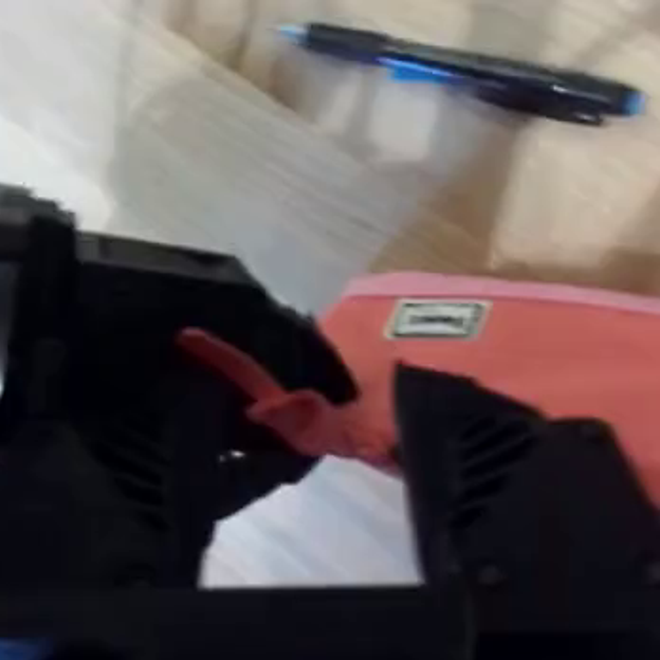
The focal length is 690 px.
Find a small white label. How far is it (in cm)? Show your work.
Location: (444, 319)
Endpoints: (391, 319), (484, 319)
Apparent span = 484 - 391 = 93 px
True span ≈ 3.5 cm
Depth = focal length × true span / apparent span = 690 × 3.5 / 93 = 26.0 cm
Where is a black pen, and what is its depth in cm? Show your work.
Location: (554, 93)
Endpoints: (296, 42), (642, 110)
Apparent span = √((642 - 296)² + (110 - 42)²) = 353 px
True span ≈ 13.3 cm
Depth = focal length × true span / apparent span = 690 × 13.3 / 353 = 26.0 cm
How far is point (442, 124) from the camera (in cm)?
27.3
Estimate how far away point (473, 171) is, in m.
0.27
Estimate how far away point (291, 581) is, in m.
0.39
